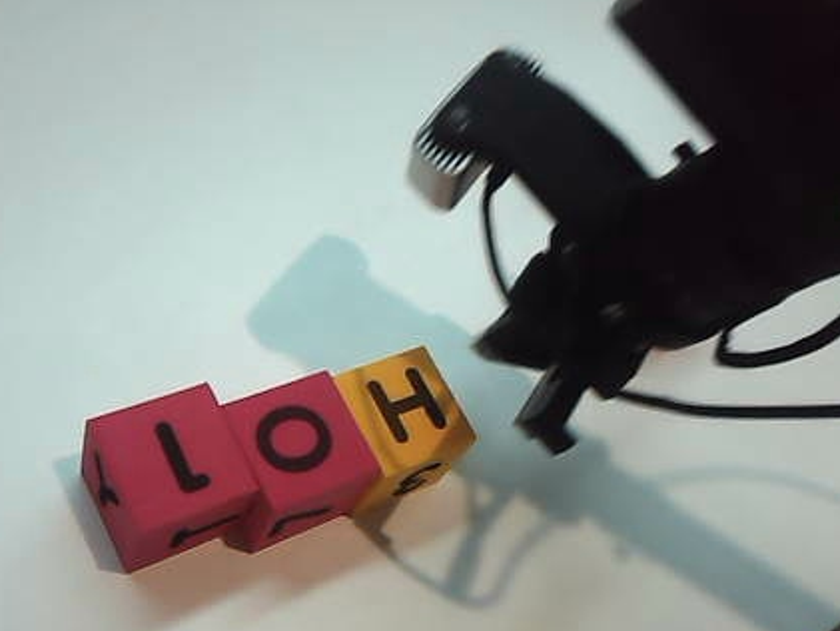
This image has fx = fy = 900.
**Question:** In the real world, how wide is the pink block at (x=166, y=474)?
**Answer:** 5.9 cm.

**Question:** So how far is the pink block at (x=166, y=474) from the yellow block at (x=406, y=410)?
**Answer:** 10.1 cm.

